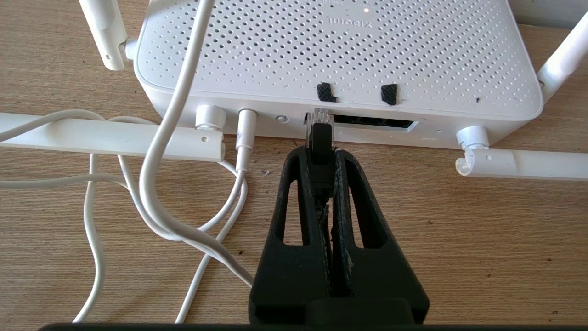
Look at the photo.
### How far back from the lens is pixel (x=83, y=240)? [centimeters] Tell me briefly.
Pixel (x=83, y=240) has a depth from the camera of 13.2 cm.

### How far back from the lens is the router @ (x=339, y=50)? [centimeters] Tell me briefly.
The router @ (x=339, y=50) has a depth from the camera of 14.3 cm.

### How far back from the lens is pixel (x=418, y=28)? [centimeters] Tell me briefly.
Pixel (x=418, y=28) has a depth from the camera of 15.5 cm.

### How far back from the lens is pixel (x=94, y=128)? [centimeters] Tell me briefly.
Pixel (x=94, y=128) has a depth from the camera of 12.8 cm.

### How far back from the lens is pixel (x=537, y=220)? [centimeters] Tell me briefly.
Pixel (x=537, y=220) has a depth from the camera of 16.0 cm.

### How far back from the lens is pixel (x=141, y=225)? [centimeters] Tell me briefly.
Pixel (x=141, y=225) has a depth from the camera of 13.8 cm.

